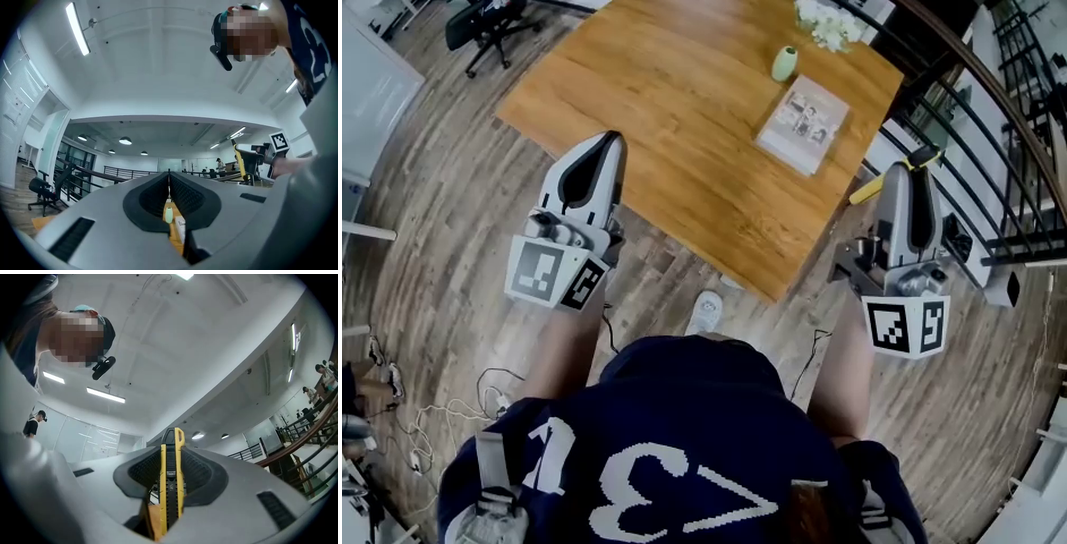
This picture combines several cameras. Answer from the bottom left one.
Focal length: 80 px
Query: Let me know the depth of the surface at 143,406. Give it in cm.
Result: 343.3 cm or so.
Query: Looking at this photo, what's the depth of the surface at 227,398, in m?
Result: Somewhere near 3.559 m.
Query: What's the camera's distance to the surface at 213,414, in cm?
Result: Roughly 456.4 cm from the viewpoint.
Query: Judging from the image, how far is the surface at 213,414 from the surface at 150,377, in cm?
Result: It's about 413.5 cm.
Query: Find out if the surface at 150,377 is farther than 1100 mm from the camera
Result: Yes
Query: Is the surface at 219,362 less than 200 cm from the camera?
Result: Yes
